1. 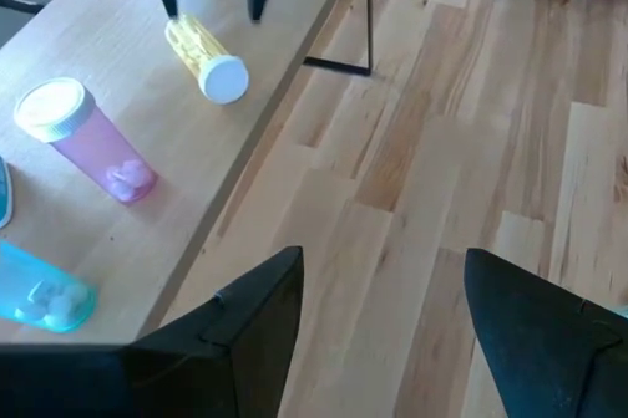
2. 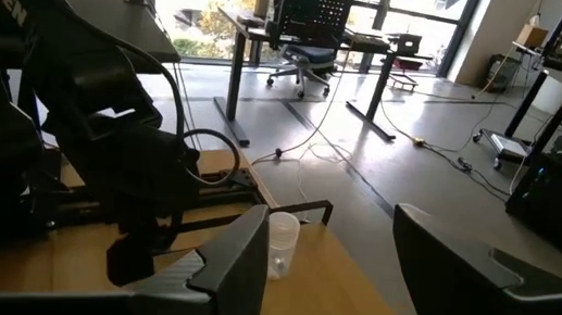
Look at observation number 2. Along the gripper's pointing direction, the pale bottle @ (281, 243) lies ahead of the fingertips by 185 mm.
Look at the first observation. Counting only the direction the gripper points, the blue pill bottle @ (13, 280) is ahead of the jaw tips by 22 mm.
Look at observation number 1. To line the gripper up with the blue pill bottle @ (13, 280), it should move 128 mm left and 18 mm down.
